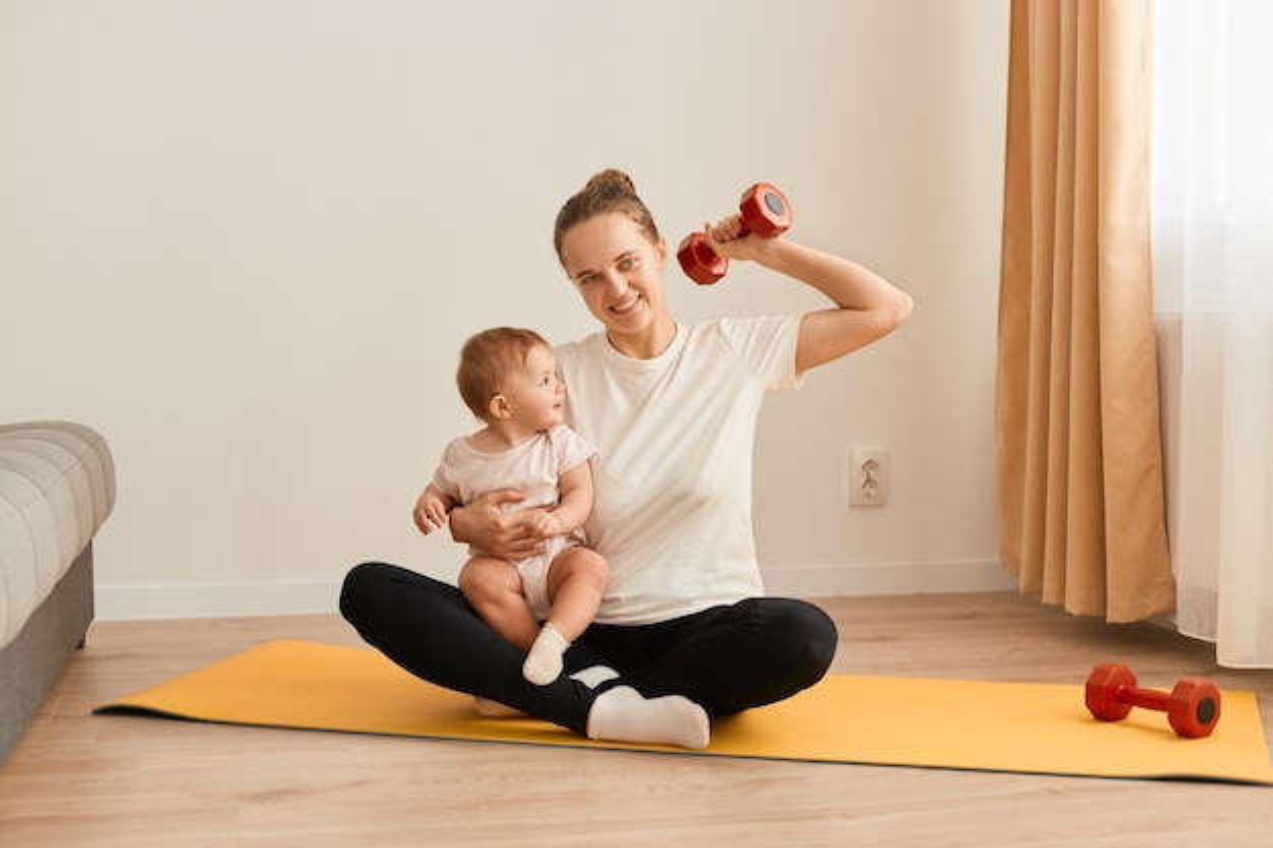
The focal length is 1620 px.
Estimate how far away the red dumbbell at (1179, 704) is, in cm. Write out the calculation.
Edge pixels: (1084, 689), (1220, 713)
True size: about 18.6 cm
Size in the image = sqrt((1220 - 1084)^2 + (713 - 689)^2) = 138 px
Depth = focal length * true size / size in the image = 1620 * 18.6 / 138 = 218.3 cm
